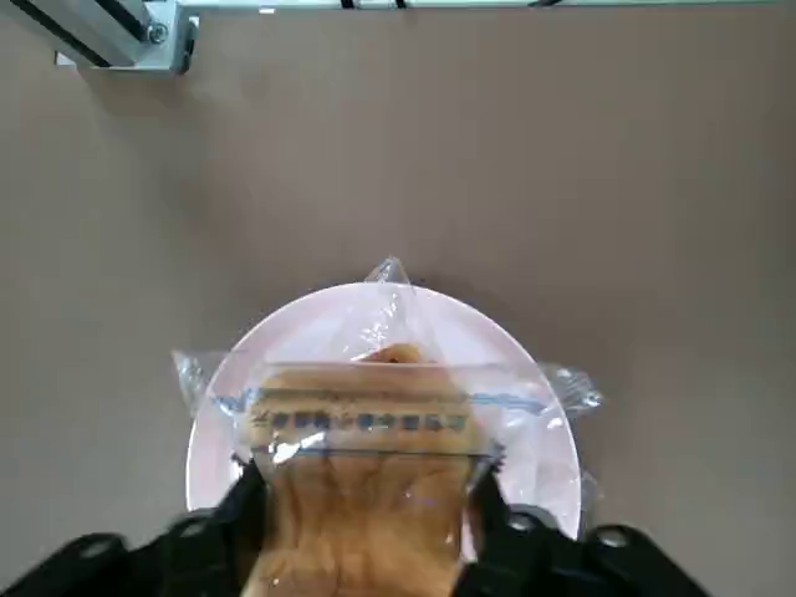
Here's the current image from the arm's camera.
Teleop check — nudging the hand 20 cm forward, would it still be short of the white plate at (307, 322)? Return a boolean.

false

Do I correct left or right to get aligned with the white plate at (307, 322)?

left

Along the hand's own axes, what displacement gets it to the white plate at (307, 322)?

left by 3.8 cm, up by 3.4 cm and forward by 8.9 cm

